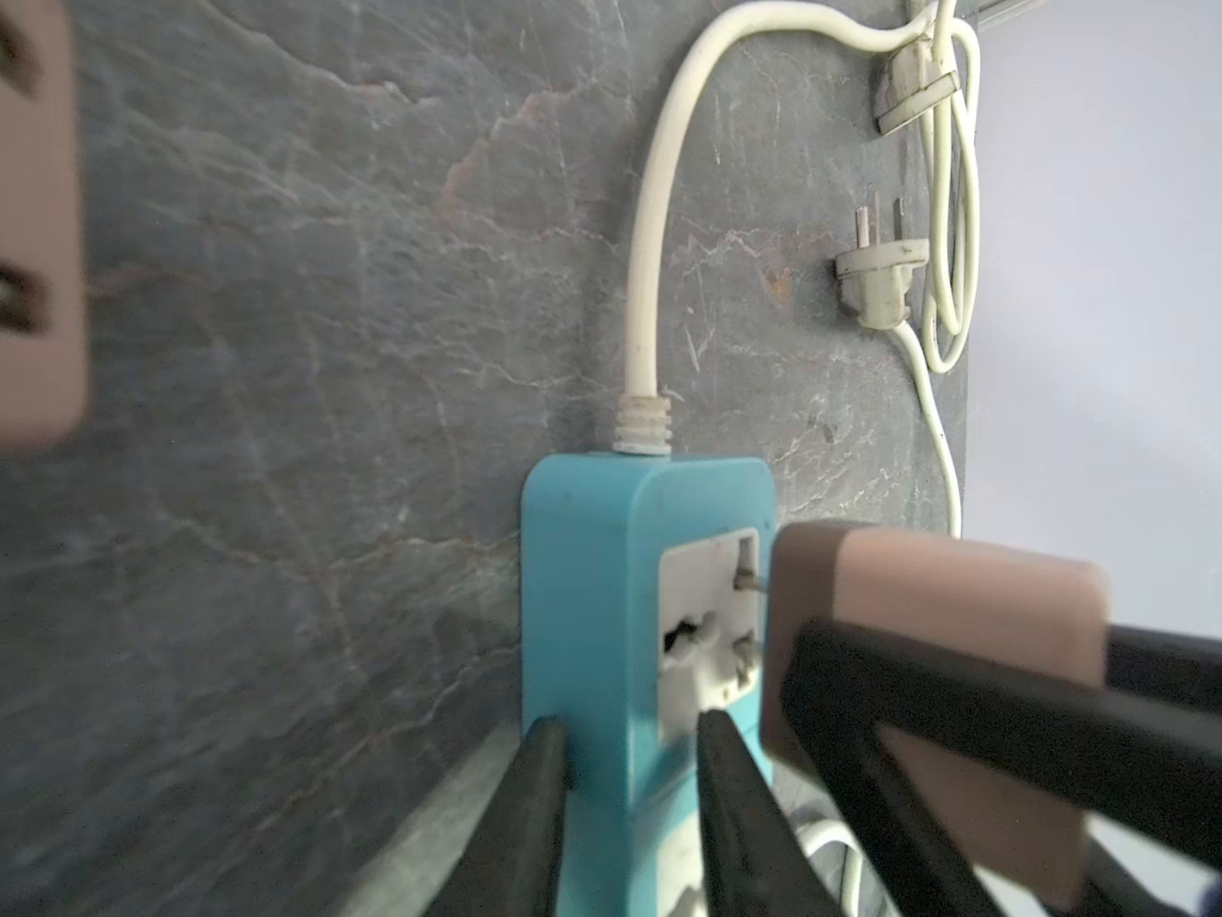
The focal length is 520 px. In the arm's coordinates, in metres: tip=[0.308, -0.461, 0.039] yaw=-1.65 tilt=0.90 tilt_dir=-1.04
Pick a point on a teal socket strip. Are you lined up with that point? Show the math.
Teal socket strip: pixel (586, 604)
Where the gripper would land, going straight down: (617, 749)
Gap right in the image ≈ -0.005 m
Gap up in the image ≈ 0.025 m
Image right, in the arm's axes = (cos(yaw), sin(yaw)) = (cos(-1.65), sin(-1.65)) = (-0.079, -0.997)
Image up, in the arm's axes = (-sin(yaw), cos(yaw)) = (0.997, -0.079)
Move = gap right × image right + gap up × image up = -0.005 × (-0.079, -0.997) + 0.025 × (0.997, -0.079) = (0.025, 0.003) m
Target = tip + move = (0.308, -0.461) + (0.025, 0.003) = (0.333, -0.458) m
Distance to move = √(0.025² + 0.003²) = 0.025 m
Lined up (within 0.02 m)? 0.025 ≥ 0.02, so no
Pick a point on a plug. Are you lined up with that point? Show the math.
Plug: pixel (933, 612)
Where the gripper would land, going straight down: (617, 749)
Gap right in the image ≈ 0.015 m
Gap up in the image ≈ 0.029 m
Image right, in the arm's axes = (cos(yaw), sin(yaw)) = (cos(-1.65), sin(-1.65)) = (-0.079, -0.997)
Image up, in the arm's axes = (-sin(yaw), cos(yaw)) = (0.997, -0.079)
Move = gap right × image right + gap up × image up = 0.015 × (-0.079, -0.997) + 0.029 × (0.997, -0.079) = (0.028, -0.017) m
Target = tip + move = (0.308, -0.461) + (0.028, -0.017) = (0.336, -0.478) m
Distance to move = √(0.028² + (-0.017)²) = 0.033 m
Lined up (within 0.02 m)? 0.033 ≥ 0.02, so no
